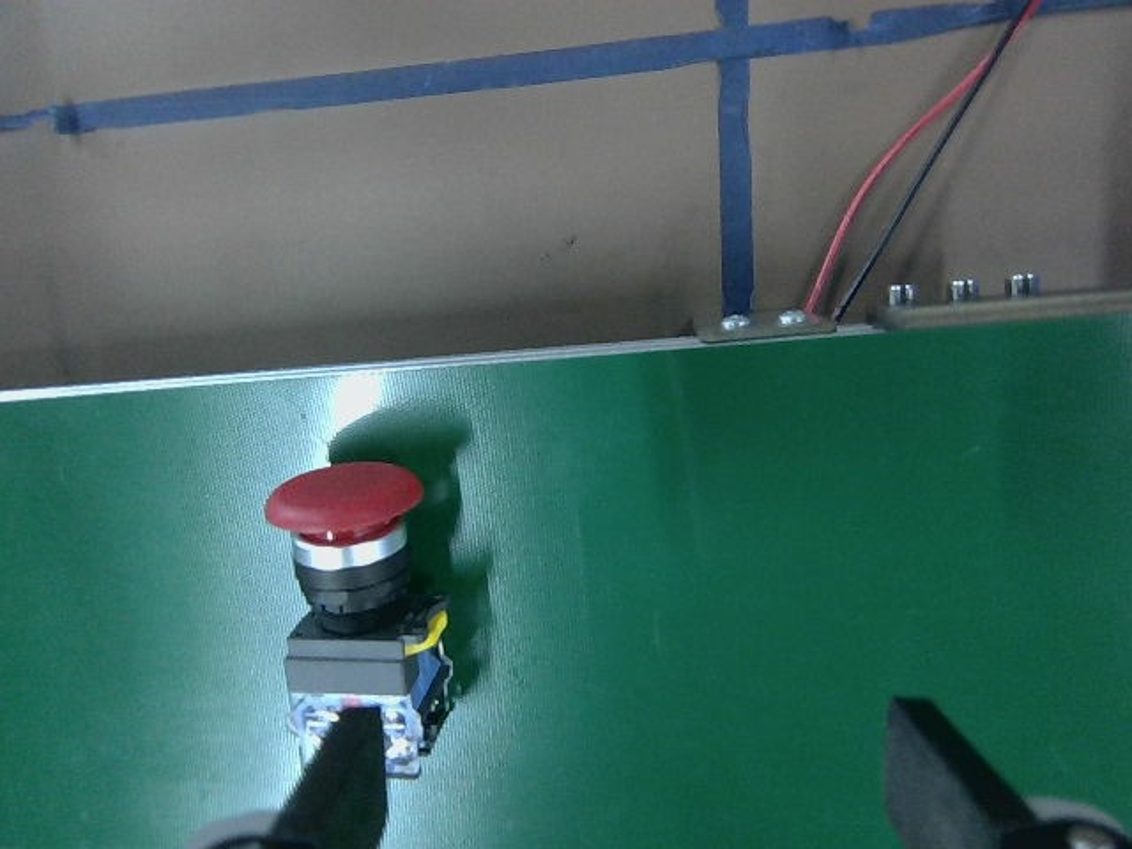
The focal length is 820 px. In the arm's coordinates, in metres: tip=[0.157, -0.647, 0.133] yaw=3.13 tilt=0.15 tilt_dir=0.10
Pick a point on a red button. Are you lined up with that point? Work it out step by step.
Red button: at (347, 503)
Where the gripper would land: (649, 604)
Error right in the picture ~ -0.074 m
Error up in the picture ~ 0.033 m
Picture right, in the arm's axes = (cos(yaw), sin(yaw)) = (cos(3.13), sin(3.13)) = (-1.000, 0.012)
Picture up, in the arm's axes = (-sin(yaw), cos(yaw)) = (-0.012, -1.000)
Move = error right * picture right + error up * picture up = -0.074 * (-1.000, 0.012) + 0.033 * (-0.012, -1.000) = (0.074, -0.034) m
Goal = tip + move = (0.157, -0.647) + (0.074, -0.034) = (0.231, -0.681) m
Length of the move = sqrt(0.074**2 + (-0.034)**2) = 0.081 m
Lined up (within 0.02 m)? 0.081 >= 0.02, so no
